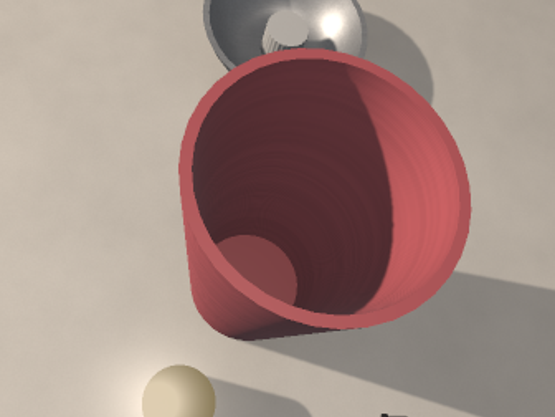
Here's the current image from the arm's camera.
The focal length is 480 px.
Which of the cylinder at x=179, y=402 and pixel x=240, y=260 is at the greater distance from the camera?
pixel x=240, y=260
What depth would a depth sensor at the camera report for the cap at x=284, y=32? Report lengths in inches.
9.6
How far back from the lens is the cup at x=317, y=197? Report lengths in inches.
7.0
